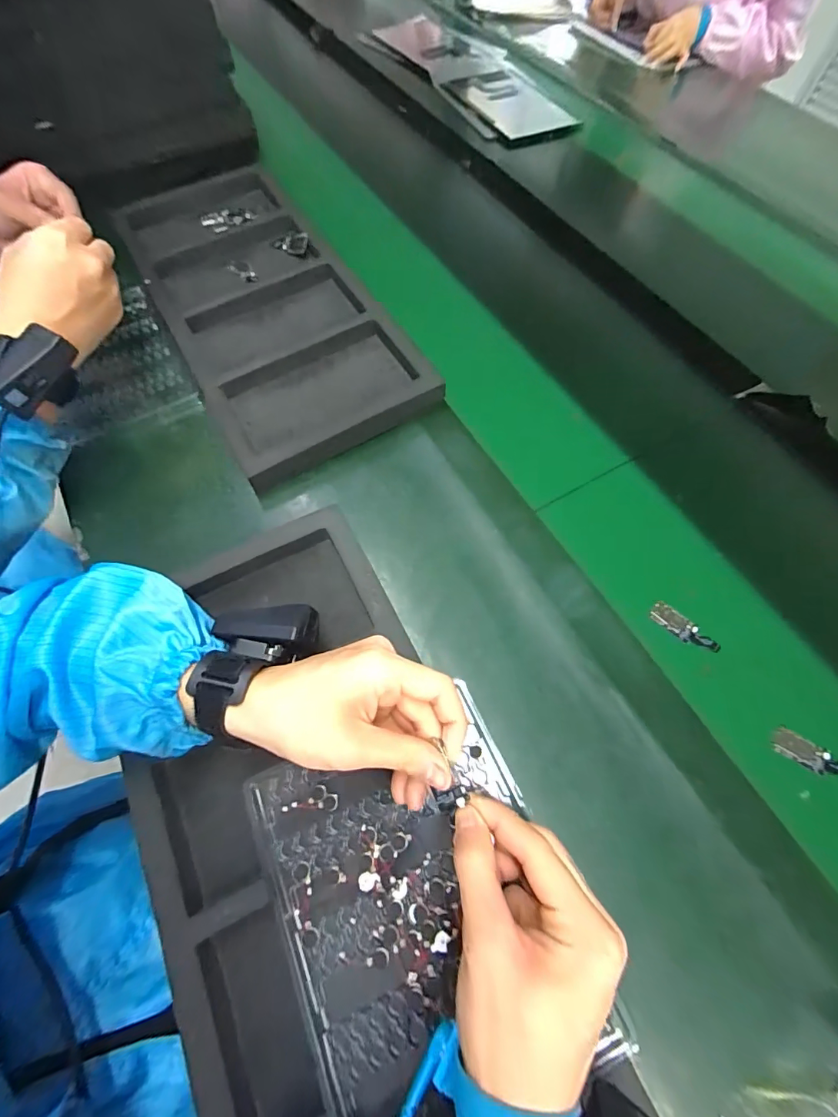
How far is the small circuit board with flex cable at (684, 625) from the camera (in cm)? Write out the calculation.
Opposite edges: (652, 605), (716, 652)
Real size ≈ 7.0 cm
Size in pixels = √((716 − 652)² + (652 − 605)²) = 79 px
Focal length ≈ 440 px
Depth = focal length × real size / size in pixels = 440 × 7.0 / 79 = 39.0 cm
